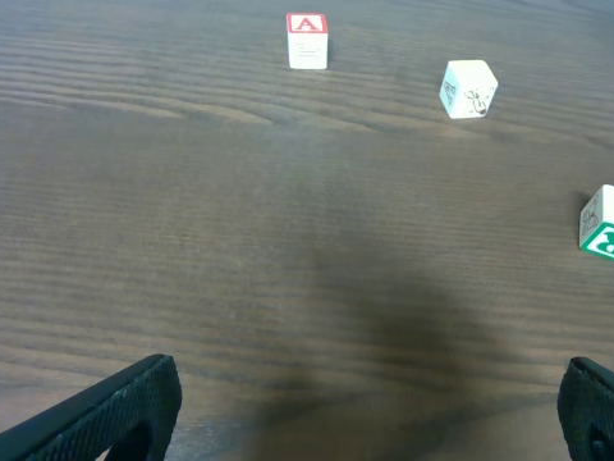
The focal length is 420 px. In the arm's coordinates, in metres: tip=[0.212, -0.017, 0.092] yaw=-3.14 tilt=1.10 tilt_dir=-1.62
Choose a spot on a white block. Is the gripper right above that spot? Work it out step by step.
White block: pixel (307, 27)
Spot straight below the gripper: (338, 452)
Gap right in the image ≈ -0.039 m
Gap up in the image ≈ 0.280 m
Image right, in the arm's axes = (cos(yaw), sin(yaw)) = (cos(-3.14), sin(-3.14)) = (-1.000, -0.002)
Image up, in the arm's axes = (-sin(yaw), cos(yaw)) = (0.002, -1.000)
Move = gap right * image right + gap up * image up = -0.039 * (-1.000, -0.002) + 0.280 * (0.002, -1.000) = (0.040, -0.280) m
Goal = tip + move = (0.212, -0.017) + (0.040, -0.280) = (0.252, -0.297) m
Distance to move = sqrt(0.040^2 + (-0.280)^2) = 0.283 m
Lined up (within 0.02 m)? 0.283 >= 0.02, so no
